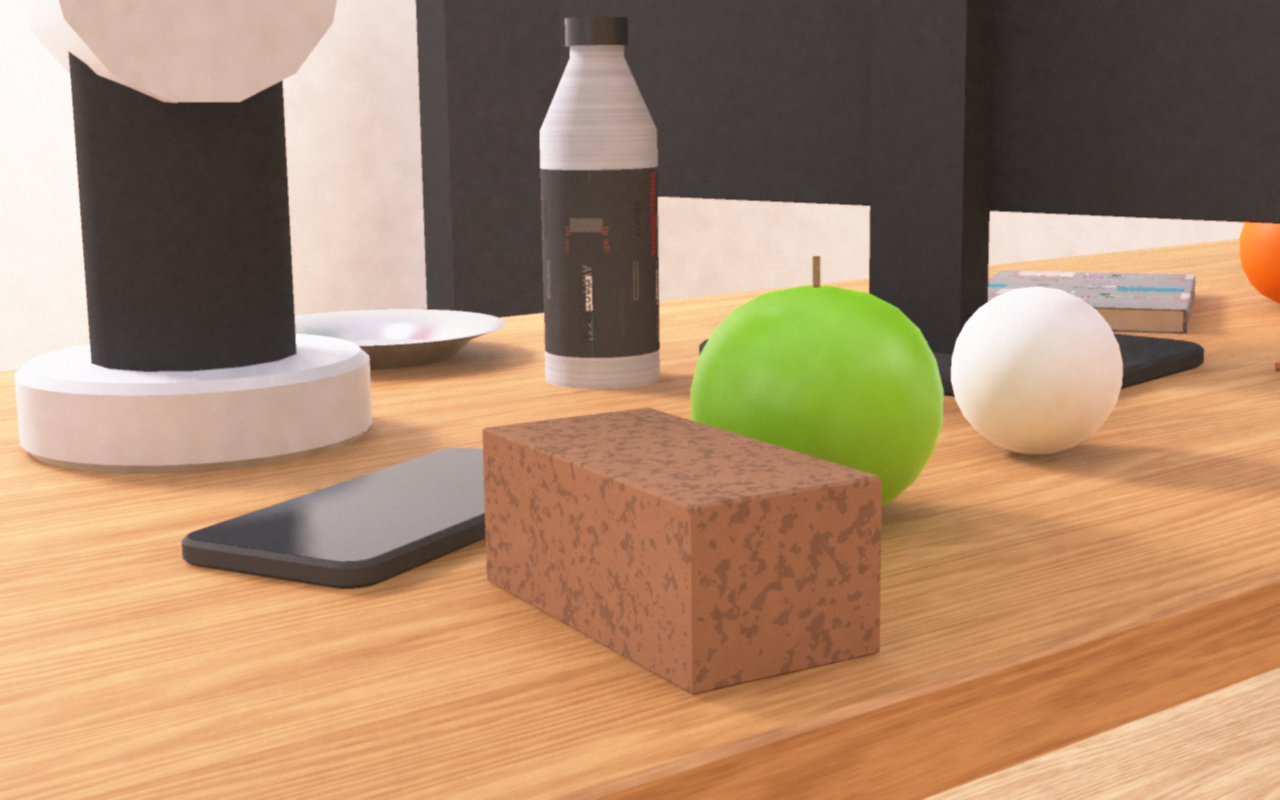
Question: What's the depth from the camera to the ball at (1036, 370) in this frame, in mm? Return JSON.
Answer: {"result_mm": 624}

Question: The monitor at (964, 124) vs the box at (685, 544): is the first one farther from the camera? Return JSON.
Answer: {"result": true}

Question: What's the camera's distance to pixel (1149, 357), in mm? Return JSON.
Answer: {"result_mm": 824}

